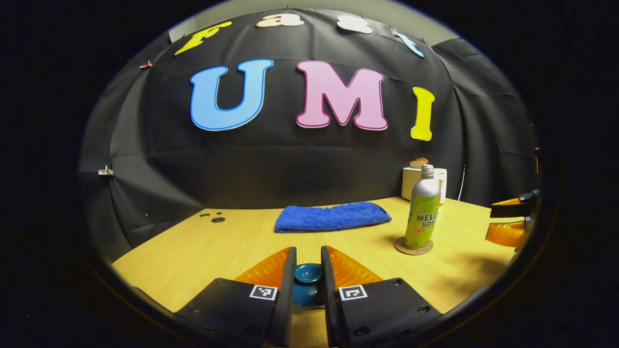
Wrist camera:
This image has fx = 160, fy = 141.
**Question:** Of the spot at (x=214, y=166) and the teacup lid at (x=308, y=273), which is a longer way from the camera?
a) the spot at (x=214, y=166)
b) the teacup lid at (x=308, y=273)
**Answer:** a)

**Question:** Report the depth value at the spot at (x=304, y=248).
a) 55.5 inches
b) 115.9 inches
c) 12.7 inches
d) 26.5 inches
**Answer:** c)

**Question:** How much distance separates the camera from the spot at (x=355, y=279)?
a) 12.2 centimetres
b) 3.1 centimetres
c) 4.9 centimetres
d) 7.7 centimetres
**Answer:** d)

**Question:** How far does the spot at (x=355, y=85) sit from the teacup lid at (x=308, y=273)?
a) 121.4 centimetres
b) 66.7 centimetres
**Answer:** b)

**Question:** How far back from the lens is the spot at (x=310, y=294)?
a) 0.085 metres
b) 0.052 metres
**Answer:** a)

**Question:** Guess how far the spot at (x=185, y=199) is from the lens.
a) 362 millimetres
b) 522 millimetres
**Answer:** b)

